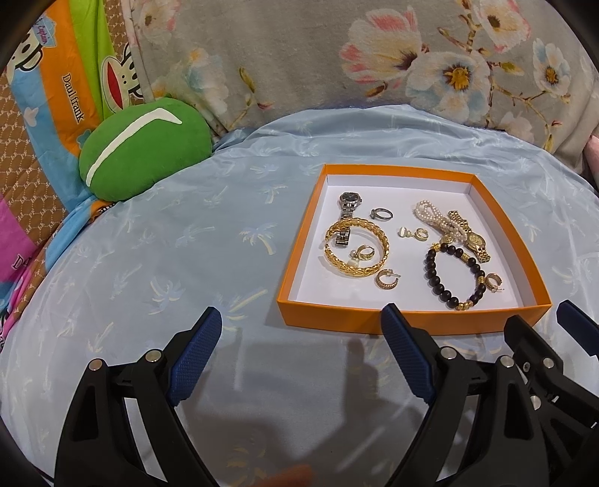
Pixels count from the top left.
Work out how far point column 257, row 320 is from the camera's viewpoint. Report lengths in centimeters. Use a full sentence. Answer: The range from the camera to point column 257, row 320 is 16.0 cm.
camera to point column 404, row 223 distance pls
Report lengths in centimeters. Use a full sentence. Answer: Measured from the camera, point column 404, row 223 is 22.4 cm away.
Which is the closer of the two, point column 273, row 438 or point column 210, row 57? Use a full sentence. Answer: Of point column 273, row 438 and point column 210, row 57, the camera is closer to point column 273, row 438.
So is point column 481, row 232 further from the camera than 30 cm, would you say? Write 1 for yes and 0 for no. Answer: 0
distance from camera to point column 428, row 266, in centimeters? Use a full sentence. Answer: From the viewpoint of this photo, point column 428, row 266 is 17.0 cm away.
